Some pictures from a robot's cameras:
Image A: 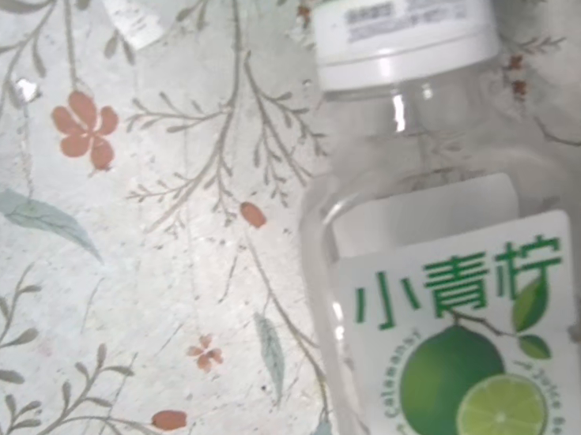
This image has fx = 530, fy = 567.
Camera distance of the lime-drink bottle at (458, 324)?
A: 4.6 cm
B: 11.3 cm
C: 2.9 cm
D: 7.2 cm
B: 11.3 cm
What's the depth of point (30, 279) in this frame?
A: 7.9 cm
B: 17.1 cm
B: 17.1 cm
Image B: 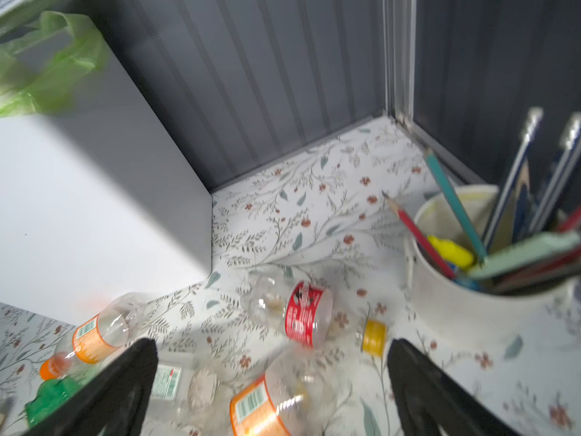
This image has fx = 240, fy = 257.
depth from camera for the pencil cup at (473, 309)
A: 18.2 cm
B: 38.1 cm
A: 18.2 cm
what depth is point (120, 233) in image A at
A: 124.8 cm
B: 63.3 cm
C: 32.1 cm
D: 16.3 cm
D: 16.3 cm
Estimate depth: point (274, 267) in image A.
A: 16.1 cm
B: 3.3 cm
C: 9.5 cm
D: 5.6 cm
A: 16.1 cm
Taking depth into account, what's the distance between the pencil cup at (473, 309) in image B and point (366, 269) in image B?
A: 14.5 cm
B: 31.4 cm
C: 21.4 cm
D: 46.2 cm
A: 14.5 cm
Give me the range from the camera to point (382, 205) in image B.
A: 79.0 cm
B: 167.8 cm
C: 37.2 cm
C: 37.2 cm
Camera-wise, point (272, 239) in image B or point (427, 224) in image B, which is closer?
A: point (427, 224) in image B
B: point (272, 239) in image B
A: point (427, 224) in image B
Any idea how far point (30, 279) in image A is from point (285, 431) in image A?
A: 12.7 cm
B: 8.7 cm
B: 8.7 cm
